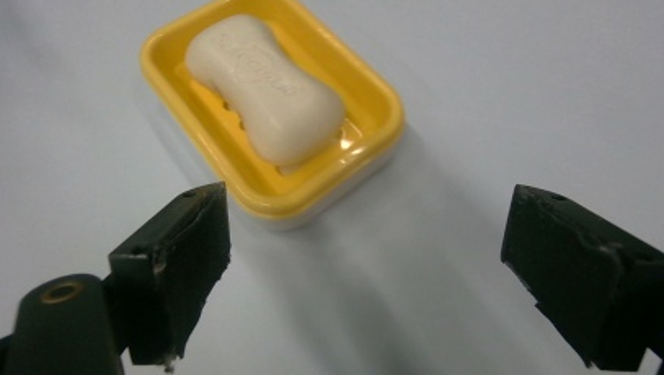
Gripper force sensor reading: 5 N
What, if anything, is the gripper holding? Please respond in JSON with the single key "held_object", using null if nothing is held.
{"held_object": null}
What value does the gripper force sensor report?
5 N
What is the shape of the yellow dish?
The dish is rectangular with rounded corners.
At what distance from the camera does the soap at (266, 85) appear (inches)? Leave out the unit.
6.6
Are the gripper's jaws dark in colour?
Yes, they are.
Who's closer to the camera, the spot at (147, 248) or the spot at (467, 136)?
spot at (147, 248)
